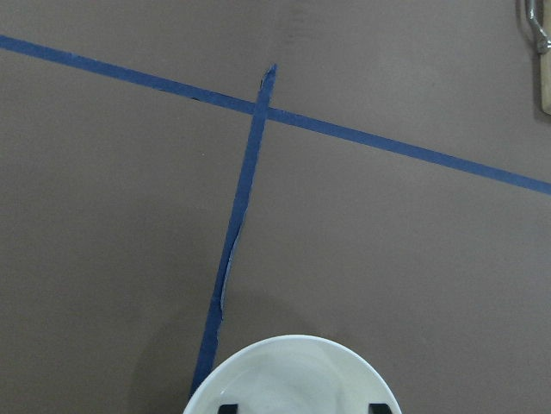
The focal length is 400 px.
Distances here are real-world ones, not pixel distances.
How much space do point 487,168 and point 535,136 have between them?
62 millimetres

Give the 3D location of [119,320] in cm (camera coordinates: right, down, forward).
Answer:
(-9.1, 6.5, 23.4)

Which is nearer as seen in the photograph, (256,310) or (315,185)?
(256,310)

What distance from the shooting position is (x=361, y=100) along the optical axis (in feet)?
1.011

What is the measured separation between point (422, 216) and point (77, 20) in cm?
28.1

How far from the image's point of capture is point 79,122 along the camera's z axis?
25.8cm

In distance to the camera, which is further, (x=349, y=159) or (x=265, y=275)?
(x=349, y=159)

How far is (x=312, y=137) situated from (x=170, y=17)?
136 mm

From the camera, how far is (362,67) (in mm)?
316

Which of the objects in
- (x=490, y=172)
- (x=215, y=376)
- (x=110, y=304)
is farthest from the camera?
(x=490, y=172)

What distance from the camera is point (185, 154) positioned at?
26.8 cm

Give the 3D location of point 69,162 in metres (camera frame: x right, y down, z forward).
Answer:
(-0.129, -0.029, 0.250)

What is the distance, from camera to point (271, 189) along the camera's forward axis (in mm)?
274

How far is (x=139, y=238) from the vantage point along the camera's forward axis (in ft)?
0.812

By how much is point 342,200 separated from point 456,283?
0.101m

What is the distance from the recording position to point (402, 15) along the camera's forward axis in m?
0.339

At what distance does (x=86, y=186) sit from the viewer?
0.817 ft

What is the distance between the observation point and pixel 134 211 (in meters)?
0.251

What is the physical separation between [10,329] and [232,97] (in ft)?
0.648

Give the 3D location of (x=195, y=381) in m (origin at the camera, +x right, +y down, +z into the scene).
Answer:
(-0.047, 0.101, 0.234)

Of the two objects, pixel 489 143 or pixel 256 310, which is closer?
pixel 256 310

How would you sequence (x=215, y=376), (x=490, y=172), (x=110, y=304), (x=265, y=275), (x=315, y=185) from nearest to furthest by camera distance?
(x=215, y=376), (x=110, y=304), (x=265, y=275), (x=315, y=185), (x=490, y=172)

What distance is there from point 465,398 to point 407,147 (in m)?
0.180
